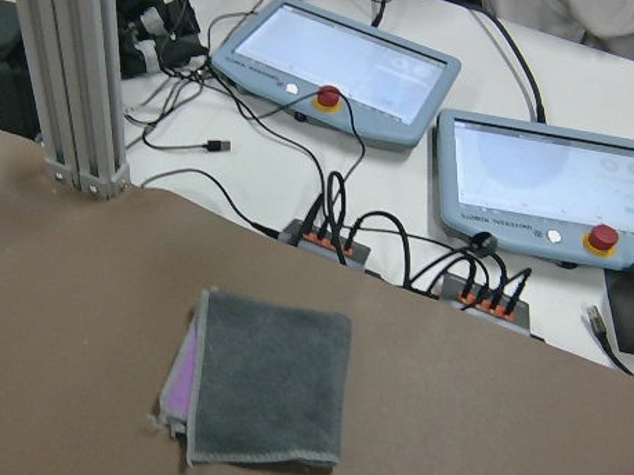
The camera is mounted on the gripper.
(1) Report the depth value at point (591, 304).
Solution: 71.0 cm
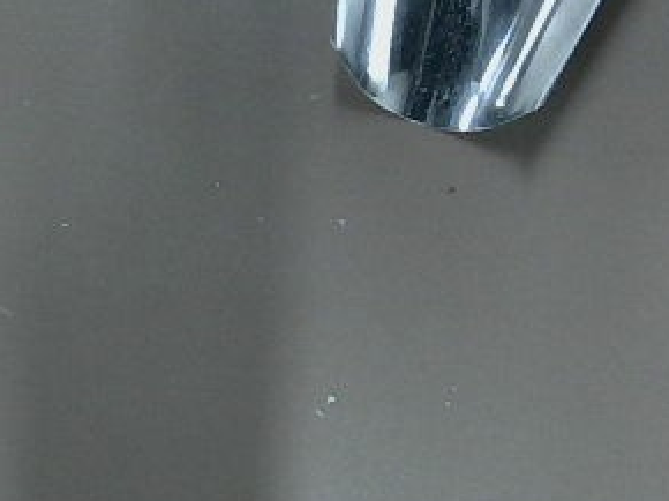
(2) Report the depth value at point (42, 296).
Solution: 36.2 cm
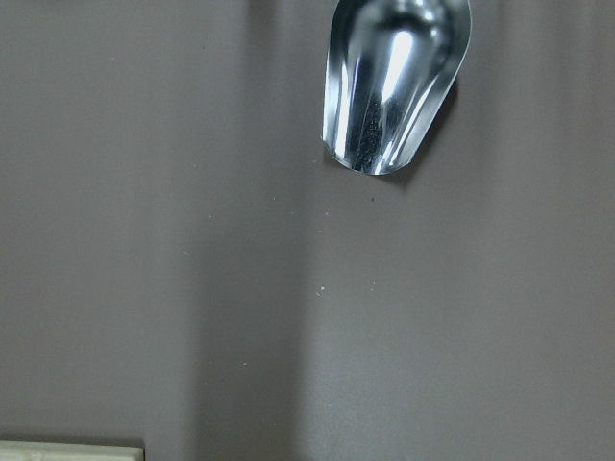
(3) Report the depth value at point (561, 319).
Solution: 33.4 cm
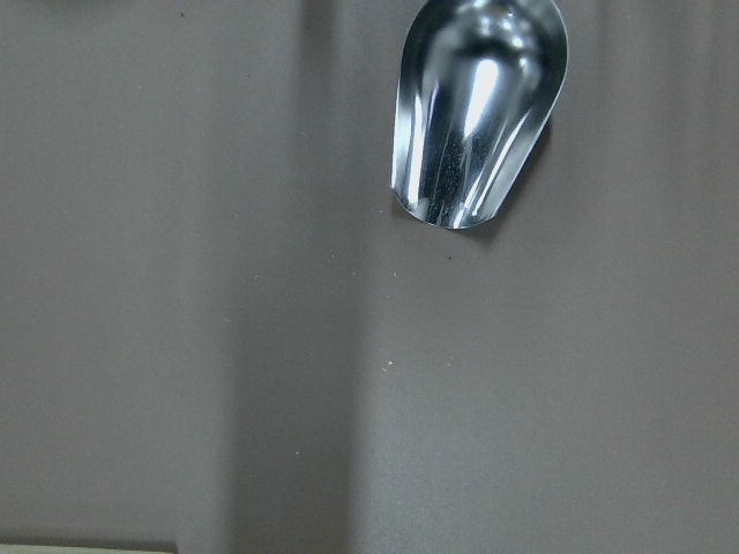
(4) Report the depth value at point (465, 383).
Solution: 35.1 cm
